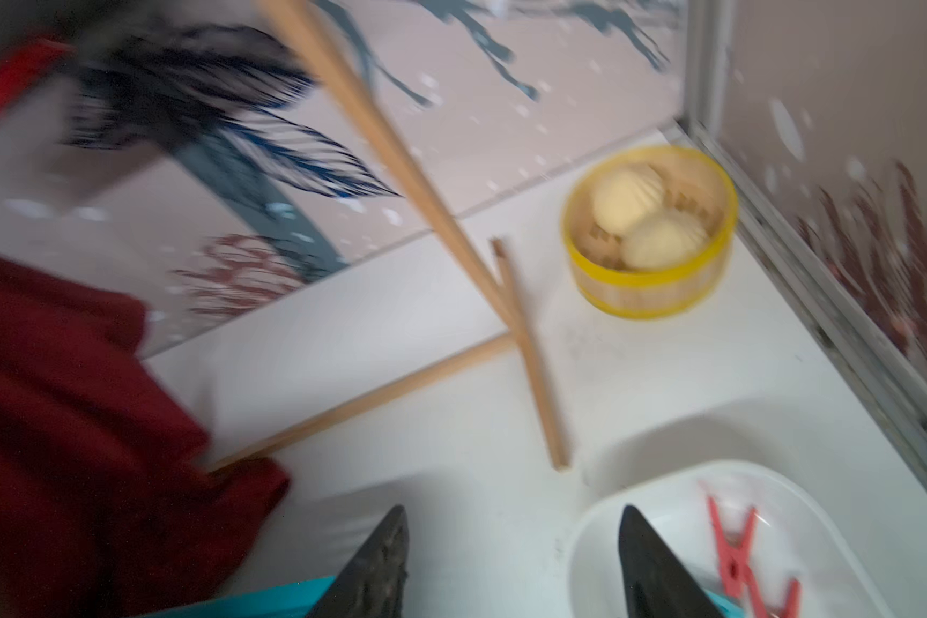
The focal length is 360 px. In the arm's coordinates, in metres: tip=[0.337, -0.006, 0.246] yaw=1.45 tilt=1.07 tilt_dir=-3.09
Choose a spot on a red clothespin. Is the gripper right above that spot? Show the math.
Red clothespin: pixel (734, 555)
Spot straight below the gripper: (598, 555)
Offset right in the image ≈ 0.090 m
Offset up in the image ≈ 0.001 m
Image right, in the arm's axes = (cos(yaw), sin(yaw)) = (cos(1.45), sin(1.45)) = (0.121, 0.993)
Image up, in the arm's axes = (-sin(yaw), cos(yaw)) = (-0.993, 0.121)
Move = offset right * image right + offset up * image up = 0.090 * (0.121, 0.993) + 0.001 * (-0.993, 0.121) = (0.010, 0.089) m
Target = tip + move = (0.337, -0.006) + (0.010, 0.089) = (0.347, 0.083) m
Length of the move = sqrt(0.010^2 + 0.089^2) = 0.090 m
Lined up (within 0.02 m)? 0.090 >= 0.02, so no
